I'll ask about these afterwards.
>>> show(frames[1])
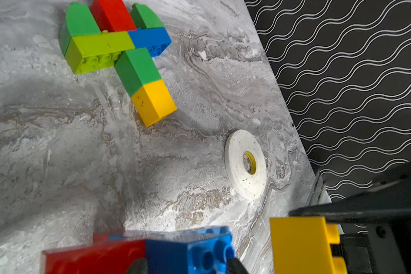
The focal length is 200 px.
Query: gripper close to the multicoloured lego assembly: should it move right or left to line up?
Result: left
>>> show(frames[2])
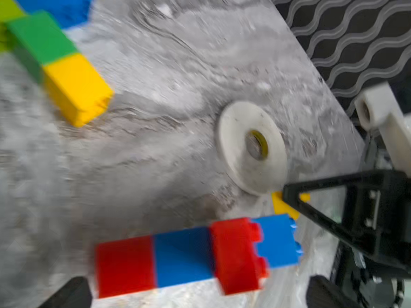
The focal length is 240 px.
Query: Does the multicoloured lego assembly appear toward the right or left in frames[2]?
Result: left
